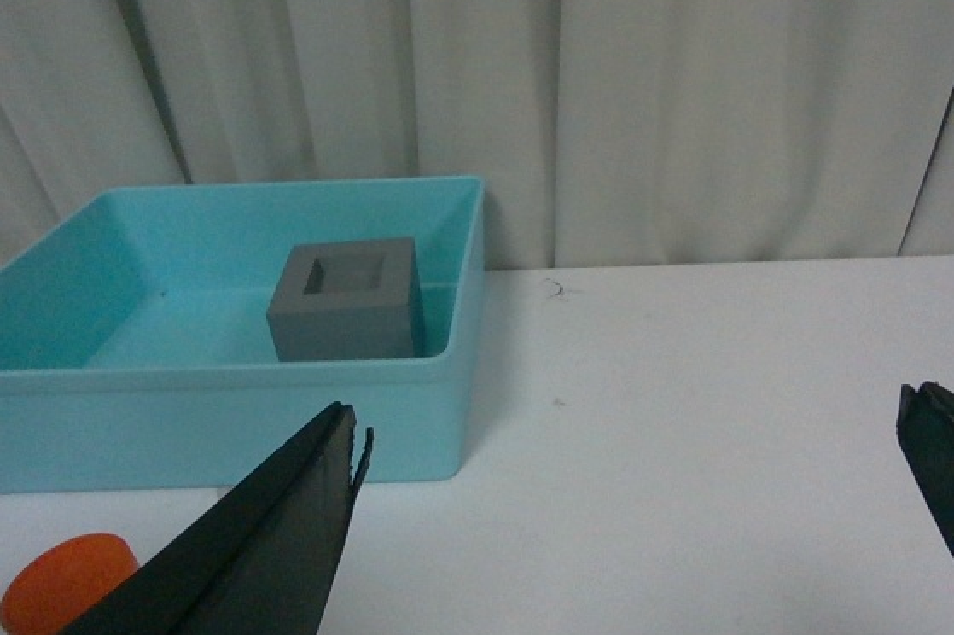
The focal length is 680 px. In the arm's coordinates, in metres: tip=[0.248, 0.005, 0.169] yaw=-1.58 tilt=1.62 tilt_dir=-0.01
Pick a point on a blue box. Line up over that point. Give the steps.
Blue box: at (241, 419)
Going straight down, the gripper lands: below the picture
Offset right in the picture ≈ -0.185 m
Offset up in the picture ≈ 0.213 m
Picture right, in the arm's axes = (cos(yaw), sin(yaw)) = (cos(-1.58), sin(-1.58)) = (-0.009, -1.000)
Picture up, in the arm's axes = (-sin(yaw), cos(yaw)) = (1.000, -0.009)
Move = offset right × picture right + offset up × picture up = -0.185 × (-0.009, -1.000) + 0.213 × (1.000, -0.009) = (0.215, 0.183) m
Goal = tip + move = (0.248, 0.005) + (0.215, 0.183) = (0.463, 0.188) m
Distance to move = √(0.215² + 0.183²) = 0.282 m
Lined up to begin with (within 0.02 m)? 0.282 ≥ 0.02, so no
